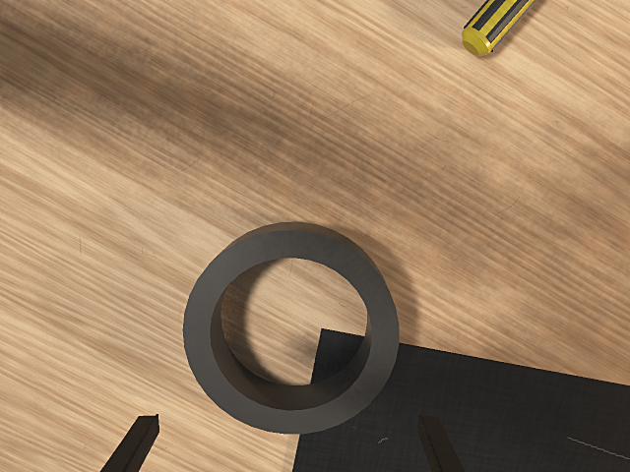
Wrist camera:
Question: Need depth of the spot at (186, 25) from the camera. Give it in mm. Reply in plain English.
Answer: Relative to the camera, the spot at (186, 25) sits at a depth of 220 mm.

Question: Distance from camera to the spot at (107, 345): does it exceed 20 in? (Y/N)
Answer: N

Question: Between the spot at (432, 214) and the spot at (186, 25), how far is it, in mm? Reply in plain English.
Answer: From the spot at (186, 25) to the spot at (432, 214) it is 149 mm.

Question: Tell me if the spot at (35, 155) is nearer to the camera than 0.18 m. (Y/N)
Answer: N

